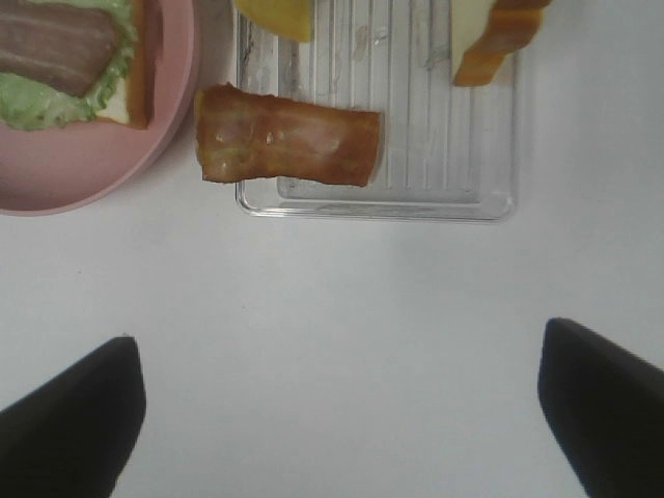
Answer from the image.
Relative to where the jaws point in the wrist view, the sandwich at [73, 54] is 0.060 m up.
In the wrist camera view, aligning the jaws with the tray at [377, 54] takes a move of 0.030 m to the right and 0.060 m up.
The distance separating the bacon strip at [252, 135] from the fingertips is 0.158 m.
Checking the plate at [54, 170] against the bread slice at [490, 28], the one nearer my gripper is the bread slice.
The side of the gripper that the sandwich at [73, 54] is on is the left.
